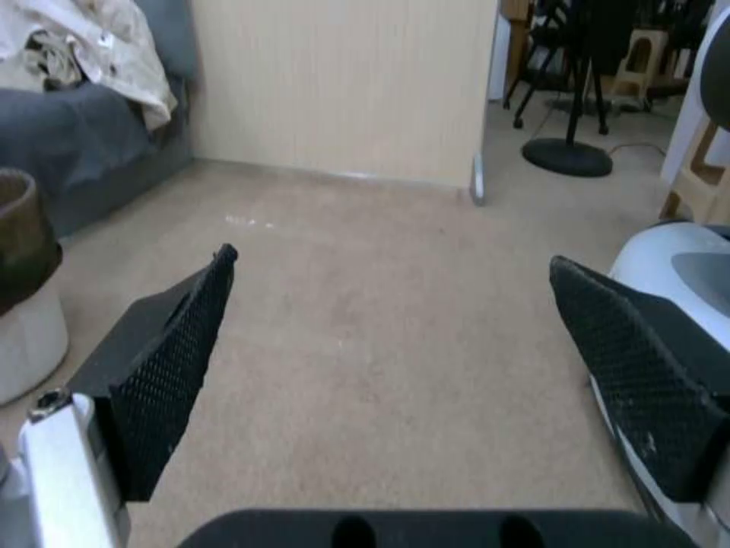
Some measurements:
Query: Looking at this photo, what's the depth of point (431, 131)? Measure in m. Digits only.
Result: 1.349
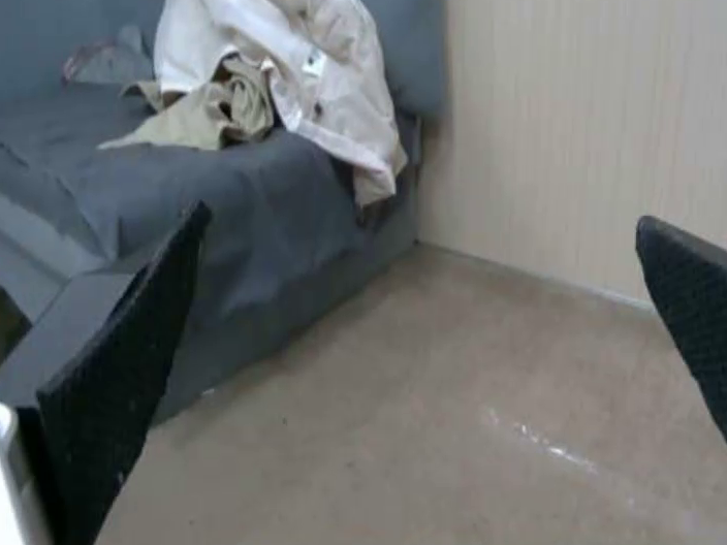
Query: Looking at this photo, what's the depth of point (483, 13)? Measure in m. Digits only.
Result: 1.014
